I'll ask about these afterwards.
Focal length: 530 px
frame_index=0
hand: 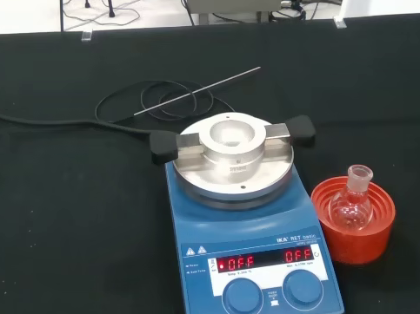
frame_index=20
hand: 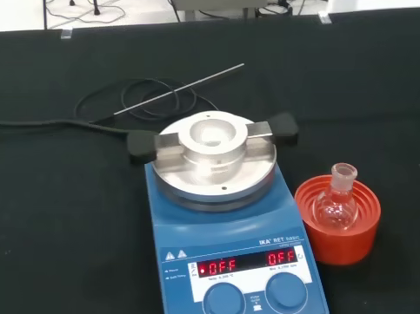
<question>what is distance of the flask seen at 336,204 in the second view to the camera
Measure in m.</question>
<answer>0.590 metres</answer>
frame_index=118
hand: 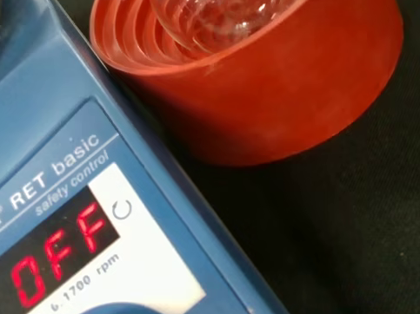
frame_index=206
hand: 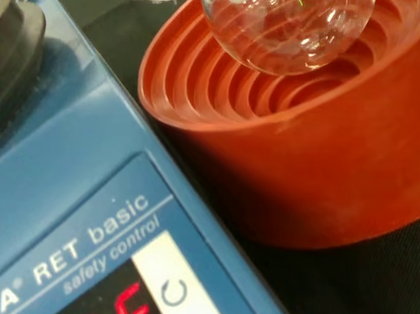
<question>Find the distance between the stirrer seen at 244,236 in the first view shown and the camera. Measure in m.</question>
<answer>0.570 metres</answer>
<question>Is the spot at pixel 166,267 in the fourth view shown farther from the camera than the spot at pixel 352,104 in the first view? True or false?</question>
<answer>false</answer>
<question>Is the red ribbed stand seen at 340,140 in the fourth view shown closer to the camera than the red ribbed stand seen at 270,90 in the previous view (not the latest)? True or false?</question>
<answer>true</answer>
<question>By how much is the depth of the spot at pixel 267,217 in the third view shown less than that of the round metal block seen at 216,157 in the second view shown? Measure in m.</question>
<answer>0.400 metres</answer>
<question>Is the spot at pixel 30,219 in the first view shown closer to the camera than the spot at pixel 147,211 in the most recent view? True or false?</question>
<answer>false</answer>
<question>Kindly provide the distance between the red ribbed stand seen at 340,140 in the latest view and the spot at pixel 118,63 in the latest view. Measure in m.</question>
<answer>0.196 metres</answer>
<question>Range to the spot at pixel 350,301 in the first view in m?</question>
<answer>0.575 metres</answer>
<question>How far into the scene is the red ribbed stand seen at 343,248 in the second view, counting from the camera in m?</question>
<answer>0.576 metres</answer>
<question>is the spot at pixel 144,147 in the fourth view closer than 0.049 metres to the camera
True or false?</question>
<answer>false</answer>
